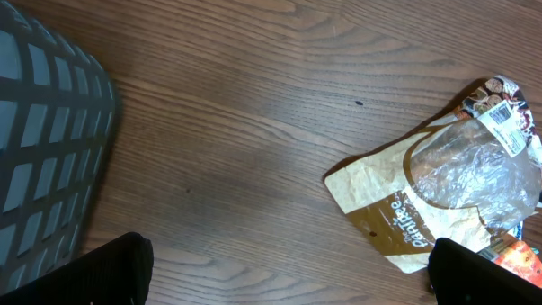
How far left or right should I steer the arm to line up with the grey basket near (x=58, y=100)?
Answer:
Roughly 14.3 cm to the left for the grey basket.
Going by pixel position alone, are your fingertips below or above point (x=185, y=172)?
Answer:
The fingertips appear below point (x=185, y=172) in the 2D image.
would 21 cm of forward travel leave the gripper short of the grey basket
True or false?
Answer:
false
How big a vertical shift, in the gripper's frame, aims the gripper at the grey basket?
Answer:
Jog 1.9 cm up.
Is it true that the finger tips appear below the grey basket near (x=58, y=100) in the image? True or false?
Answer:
True.
